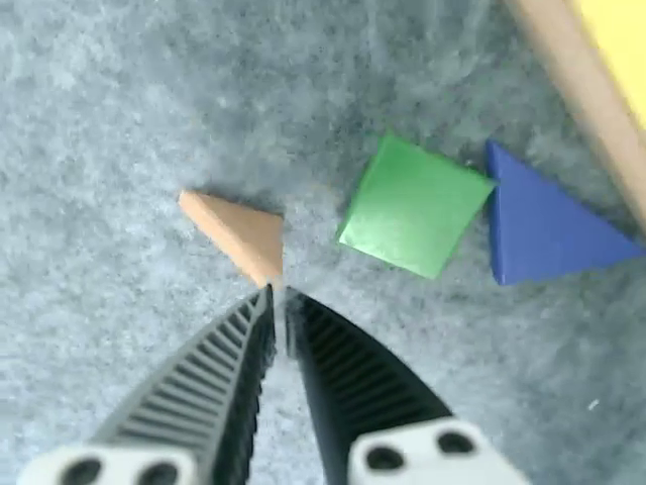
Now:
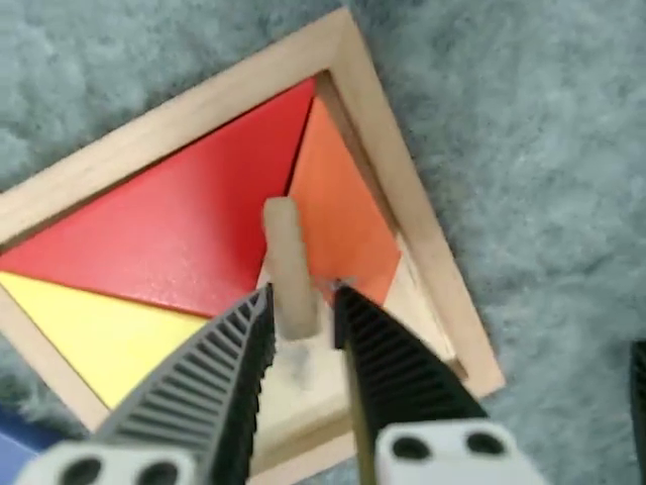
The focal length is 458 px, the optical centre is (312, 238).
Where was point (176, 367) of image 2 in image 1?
on the gripper
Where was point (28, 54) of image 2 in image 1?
out of view
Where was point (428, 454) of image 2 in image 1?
on the gripper
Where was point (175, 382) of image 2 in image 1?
on the gripper
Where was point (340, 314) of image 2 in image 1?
on the gripper
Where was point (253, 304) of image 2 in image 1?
on the gripper
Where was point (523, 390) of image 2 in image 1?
out of view
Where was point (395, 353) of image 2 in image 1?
on the gripper
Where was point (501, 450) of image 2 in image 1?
on the gripper
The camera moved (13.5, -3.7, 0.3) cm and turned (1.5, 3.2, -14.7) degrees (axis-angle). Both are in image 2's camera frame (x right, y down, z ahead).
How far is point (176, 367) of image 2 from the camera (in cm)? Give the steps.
Same point in image 1: it moves with the camera, so can't triangulate
Depth ≈ 9.4 cm
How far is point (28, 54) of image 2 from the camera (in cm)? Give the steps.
Same point in image 1: out of view, so can't triangulate
Depth ≈ 10.4 cm
